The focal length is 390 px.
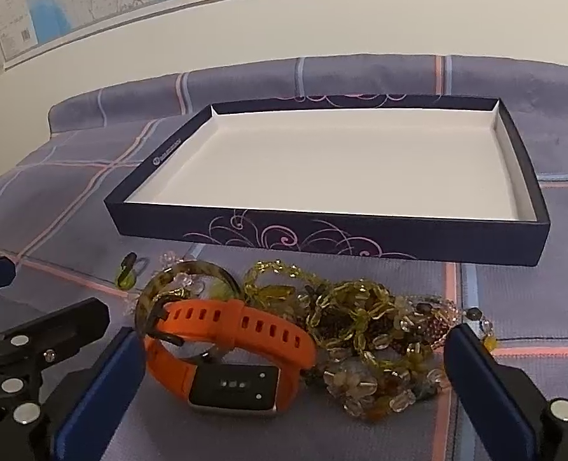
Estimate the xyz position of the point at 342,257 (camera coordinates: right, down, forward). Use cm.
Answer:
(3.5, 1.6, 23.0)

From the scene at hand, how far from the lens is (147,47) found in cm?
50.5

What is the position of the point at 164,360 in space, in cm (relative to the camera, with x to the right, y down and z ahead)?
(-5.5, 6.0, 16.8)

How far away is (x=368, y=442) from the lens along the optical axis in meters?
0.140

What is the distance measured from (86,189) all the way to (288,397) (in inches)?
12.40

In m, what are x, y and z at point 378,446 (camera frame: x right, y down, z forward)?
(0.038, 0.088, 0.138)

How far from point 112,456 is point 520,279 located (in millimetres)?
229

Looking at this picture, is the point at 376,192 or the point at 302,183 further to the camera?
the point at 302,183

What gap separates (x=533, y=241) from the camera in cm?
18.1

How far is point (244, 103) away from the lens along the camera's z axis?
39.6 cm

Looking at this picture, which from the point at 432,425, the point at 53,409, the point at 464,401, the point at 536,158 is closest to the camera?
the point at 53,409

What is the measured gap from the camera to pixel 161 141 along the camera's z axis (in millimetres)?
420

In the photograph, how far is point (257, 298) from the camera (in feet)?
0.699

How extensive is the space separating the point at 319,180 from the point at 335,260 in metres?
0.089

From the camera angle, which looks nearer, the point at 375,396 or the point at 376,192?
the point at 375,396

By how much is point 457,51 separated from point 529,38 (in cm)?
9.2

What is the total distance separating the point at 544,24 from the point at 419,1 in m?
0.150

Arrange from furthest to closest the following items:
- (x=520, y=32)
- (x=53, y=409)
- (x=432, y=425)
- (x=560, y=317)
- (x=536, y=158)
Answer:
(x=520, y=32), (x=536, y=158), (x=560, y=317), (x=432, y=425), (x=53, y=409)

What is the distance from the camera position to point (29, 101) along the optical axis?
2.151 ft

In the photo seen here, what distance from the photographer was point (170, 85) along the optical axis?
0.507 meters

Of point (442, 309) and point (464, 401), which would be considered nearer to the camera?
point (464, 401)

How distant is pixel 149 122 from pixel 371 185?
0.316 meters

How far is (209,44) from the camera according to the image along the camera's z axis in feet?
1.564
